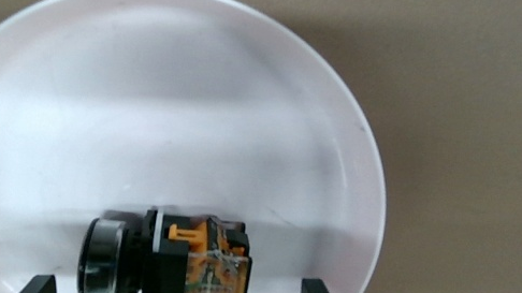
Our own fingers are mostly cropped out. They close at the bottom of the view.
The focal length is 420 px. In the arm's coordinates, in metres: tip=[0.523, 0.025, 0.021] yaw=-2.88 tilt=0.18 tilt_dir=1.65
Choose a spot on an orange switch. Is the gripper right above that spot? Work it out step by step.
Orange switch: pixel (170, 266)
Where the gripper would land: (182, 288)
Offset right in the picture ≈ -0.004 m
Offset up in the picture ≈ 0.011 m
Picture right, in the arm's axes = (cos(yaw), sin(yaw)) = (cos(-2.88), sin(-2.88)) = (-0.966, -0.259)
Picture up, in the arm's axes = (-sin(yaw), cos(yaw)) = (0.259, -0.966)
Move = offset right × picture right + offset up × picture up = -0.004 × (-0.966, -0.259) + 0.011 × (0.259, -0.966) = (0.007, -0.010) m
New position = tip + move = (0.523, 0.025) + (0.007, -0.010) = (0.530, 0.015) m
Distance to move = √(0.007² + (-0.010)²) = 0.012 m
Lined up (within 0.02 m)? 0.012 < 0.02, so yes
